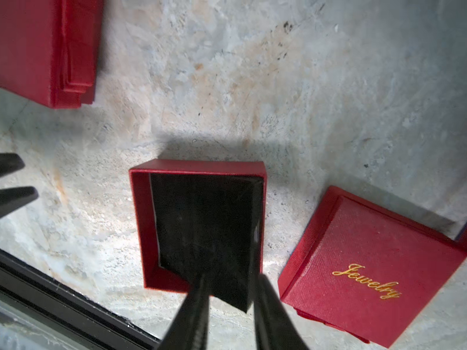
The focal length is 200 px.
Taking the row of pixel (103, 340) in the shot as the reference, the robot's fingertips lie above it.
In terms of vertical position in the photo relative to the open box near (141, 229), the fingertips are further down.
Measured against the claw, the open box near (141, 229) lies left.
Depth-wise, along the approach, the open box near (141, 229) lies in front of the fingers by 1.5 in.
